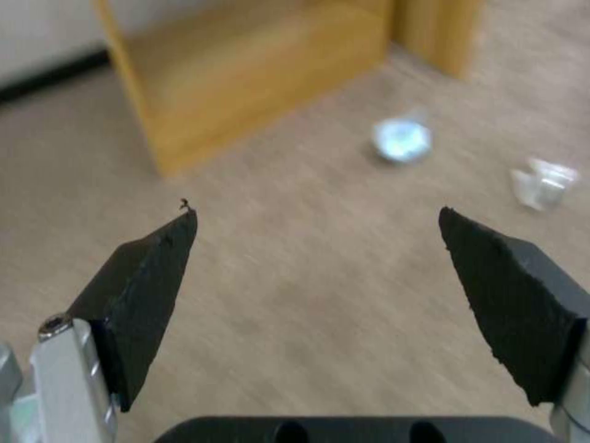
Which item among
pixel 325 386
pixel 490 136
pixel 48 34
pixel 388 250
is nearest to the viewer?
pixel 325 386

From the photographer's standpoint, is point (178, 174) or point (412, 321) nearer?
point (412, 321)

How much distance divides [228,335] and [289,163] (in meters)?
0.292

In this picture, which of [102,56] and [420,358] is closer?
[420,358]

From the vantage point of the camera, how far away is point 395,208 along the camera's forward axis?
53.0cm

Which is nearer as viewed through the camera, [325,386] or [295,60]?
[325,386]

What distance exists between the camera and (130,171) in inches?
25.32

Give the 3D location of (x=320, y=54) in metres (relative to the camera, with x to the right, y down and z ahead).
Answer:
(0.053, -0.291, 0.701)

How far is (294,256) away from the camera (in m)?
0.496

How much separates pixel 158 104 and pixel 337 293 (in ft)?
1.488

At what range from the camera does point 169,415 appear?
38.4cm

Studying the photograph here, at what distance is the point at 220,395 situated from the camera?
39.3 cm

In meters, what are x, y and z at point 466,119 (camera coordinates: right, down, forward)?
(0.362, -0.162, 0.640)

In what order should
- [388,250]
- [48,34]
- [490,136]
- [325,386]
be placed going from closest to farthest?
[325,386] → [388,250] → [490,136] → [48,34]

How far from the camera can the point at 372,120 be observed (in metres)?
0.664

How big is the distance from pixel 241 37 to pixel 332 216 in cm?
44.1

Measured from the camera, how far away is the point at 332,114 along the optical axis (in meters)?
0.687

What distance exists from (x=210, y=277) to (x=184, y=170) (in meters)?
0.231

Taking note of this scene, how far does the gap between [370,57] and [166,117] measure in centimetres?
51.3

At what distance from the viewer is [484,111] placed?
650 millimetres

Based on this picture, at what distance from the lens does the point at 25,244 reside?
55.5cm

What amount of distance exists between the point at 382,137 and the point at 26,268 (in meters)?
0.671

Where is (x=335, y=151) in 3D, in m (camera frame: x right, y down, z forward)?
(0.078, -0.108, 0.623)
